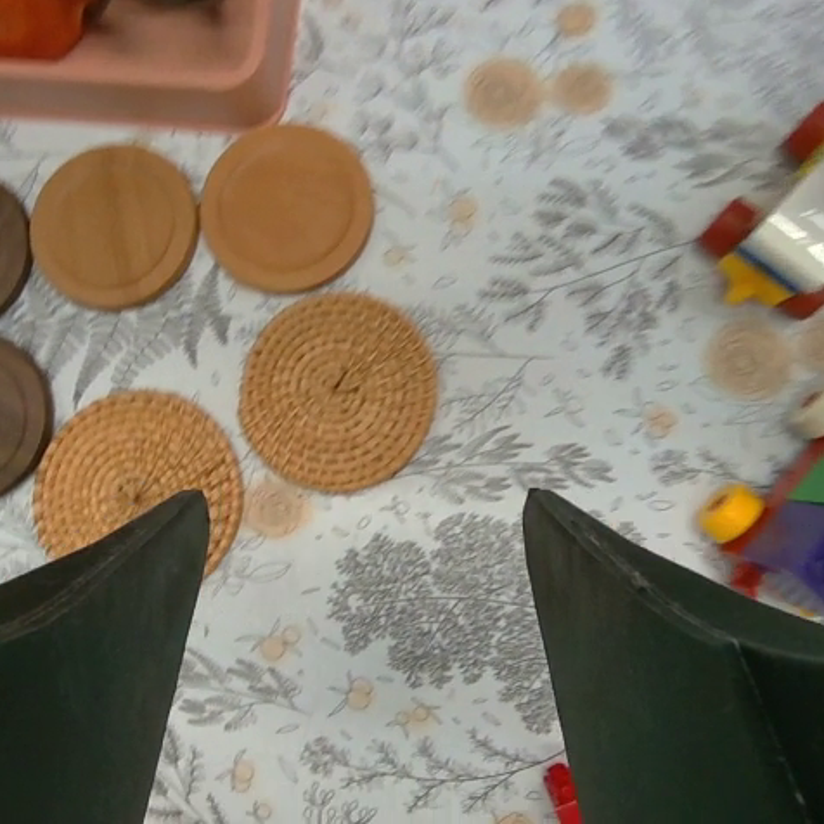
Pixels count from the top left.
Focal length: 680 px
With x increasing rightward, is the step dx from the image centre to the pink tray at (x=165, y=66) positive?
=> no
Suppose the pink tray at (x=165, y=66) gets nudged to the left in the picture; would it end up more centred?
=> no
